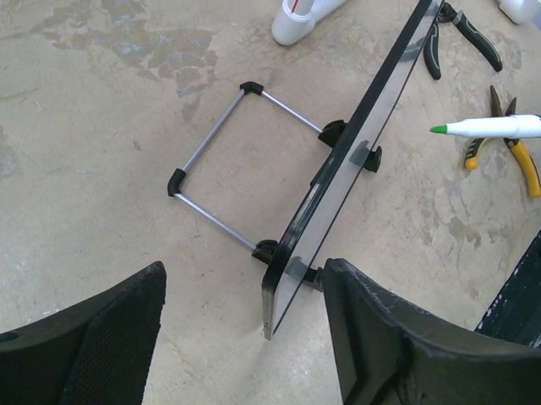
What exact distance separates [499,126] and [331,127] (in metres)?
0.24

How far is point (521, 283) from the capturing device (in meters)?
0.42

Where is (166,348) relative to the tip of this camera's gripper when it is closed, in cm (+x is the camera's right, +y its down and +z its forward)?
(-7.7, 9.4, 14.8)

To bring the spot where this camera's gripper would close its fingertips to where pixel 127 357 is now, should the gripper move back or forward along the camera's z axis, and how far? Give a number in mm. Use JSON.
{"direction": "back", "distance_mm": 53}

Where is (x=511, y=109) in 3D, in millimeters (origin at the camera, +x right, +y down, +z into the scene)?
(332, -129, 496)

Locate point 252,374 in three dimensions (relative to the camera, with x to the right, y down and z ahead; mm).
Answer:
(-16, 148, 310)

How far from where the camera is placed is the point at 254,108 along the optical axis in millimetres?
386

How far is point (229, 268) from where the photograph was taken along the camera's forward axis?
1.082 ft

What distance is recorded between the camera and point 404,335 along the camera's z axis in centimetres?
6.9

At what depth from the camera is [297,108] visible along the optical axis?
402mm

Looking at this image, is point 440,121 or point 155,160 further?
point 440,121

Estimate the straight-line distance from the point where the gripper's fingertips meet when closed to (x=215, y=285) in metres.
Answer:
0.18

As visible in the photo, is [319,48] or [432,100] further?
[432,100]

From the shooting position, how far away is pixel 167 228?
1.064 ft

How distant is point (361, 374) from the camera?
94 millimetres

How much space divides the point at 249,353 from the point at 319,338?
0.07 m

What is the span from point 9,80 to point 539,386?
0.41 metres

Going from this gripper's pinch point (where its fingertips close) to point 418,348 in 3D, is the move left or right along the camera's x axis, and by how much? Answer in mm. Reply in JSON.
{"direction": "right", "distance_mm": 34}

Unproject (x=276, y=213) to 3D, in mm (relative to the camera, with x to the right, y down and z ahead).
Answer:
(6, 11, 358)

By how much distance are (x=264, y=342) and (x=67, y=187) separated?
218 millimetres

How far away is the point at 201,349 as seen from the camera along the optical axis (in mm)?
304

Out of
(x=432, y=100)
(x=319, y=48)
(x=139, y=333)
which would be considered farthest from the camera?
(x=432, y=100)

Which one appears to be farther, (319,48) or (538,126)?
(319,48)

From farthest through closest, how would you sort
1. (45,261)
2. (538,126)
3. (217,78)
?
(217,78), (45,261), (538,126)

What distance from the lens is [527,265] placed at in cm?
43.0

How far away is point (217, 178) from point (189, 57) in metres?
0.14

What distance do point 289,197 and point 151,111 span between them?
6.26 inches
